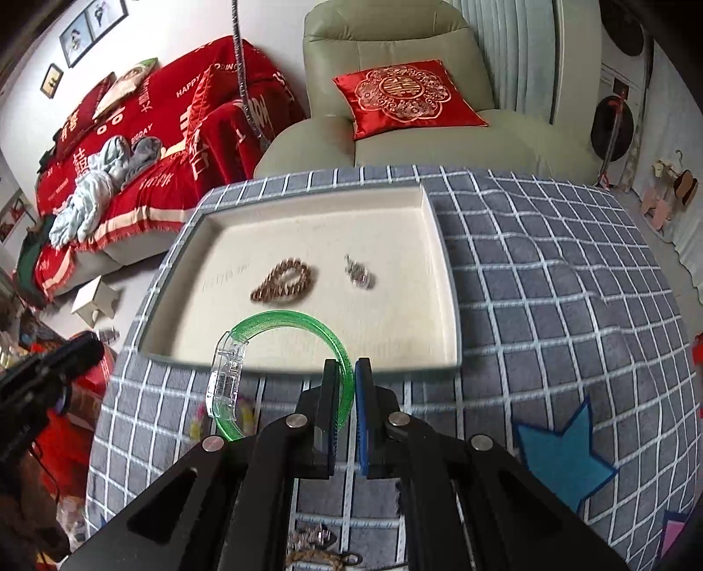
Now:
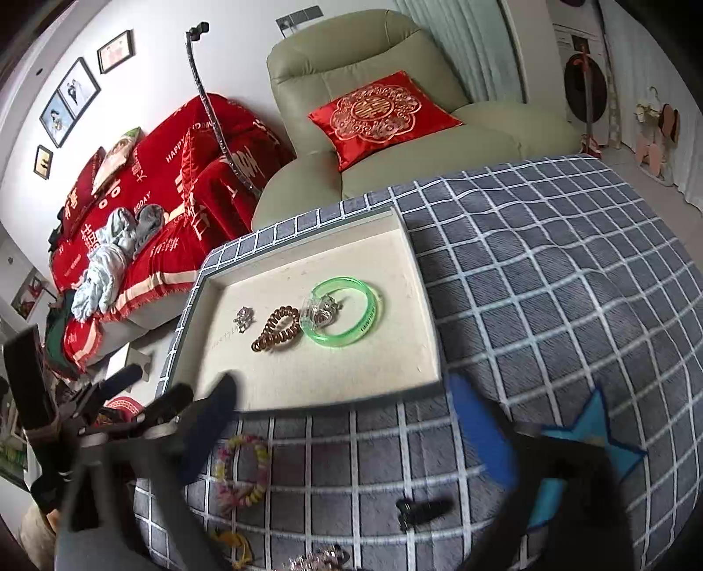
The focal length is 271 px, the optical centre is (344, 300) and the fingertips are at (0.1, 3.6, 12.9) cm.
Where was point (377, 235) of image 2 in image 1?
[397, 207]
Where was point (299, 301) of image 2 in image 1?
[307, 258]
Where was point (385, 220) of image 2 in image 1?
[408, 195]
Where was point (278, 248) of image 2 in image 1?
[288, 199]
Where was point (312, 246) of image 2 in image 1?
[326, 203]
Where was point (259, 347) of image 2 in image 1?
[258, 298]
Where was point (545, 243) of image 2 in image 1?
[558, 259]
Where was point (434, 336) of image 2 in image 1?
[455, 320]
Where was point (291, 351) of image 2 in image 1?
[294, 307]
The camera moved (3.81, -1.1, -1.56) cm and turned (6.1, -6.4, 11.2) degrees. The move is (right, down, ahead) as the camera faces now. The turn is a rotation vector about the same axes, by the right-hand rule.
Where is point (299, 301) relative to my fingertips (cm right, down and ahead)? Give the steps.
In image 1: (307, 258)
Lens distortion: small
Corrected for the turn = (307, 258) rotated by (-6.1, 6.4, -11.2) degrees = (333, 292)
Disparity in x = 333 - 299 = 34 px
Pixels from centre = 333 - 344 = -11 px
Depth = (focal length * move right - pixels from centre * move ahead) / disparity = (271 * 3.81 - (-11) * (-1.56)) / 34 = (1032.51 - 17.16) / 34 = 1015.35 / 34 = 29.9 cm
Right of the camera = (x - centre x) * depth / focal length = (299 - 344) * 29.9 / 271 = -5.0 cm
Down from the camera = (y - centre y) * depth / focal length = (301 - 300) * 29.9 / 271 = 0.1 cm
Offset = (right, down, depth) - fingertips = (-5.0, 0.1, 29.9) - (0.1, 3.6, 12.9) = (-5.1, -3.5, 17.0) cm
Would the fingertips close on that exact spot? no
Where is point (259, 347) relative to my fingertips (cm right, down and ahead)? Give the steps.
In image 1: (258, 298)
Lens distortion: small
Corrected for the turn = (258, 298) rotated by (-6.1, 6.4, -11.2) degrees = (294, 340)
Disparity in x = 294 - 259 = 35 px
Pixels from centre = 294 - 344 = -50 px
Depth = (focal length * move right - pixels from centre * move ahead) / disparity = (271 * 3.81 - (-50) * (-1.56)) / 35 = (1032.51 - 78) / 35 = 954.51 / 35 = 27.3 cm
Right of the camera ~ -8.9 cm
Down from the camera ~ 5.0 cm
Offset = (right, down, depth) - fingertips = (-8.9, 5.0, 27.3) - (0.1, 3.6, 12.9) = (-9.0, 1.4, 14.4) cm
Would the fingertips close on that exact spot? no
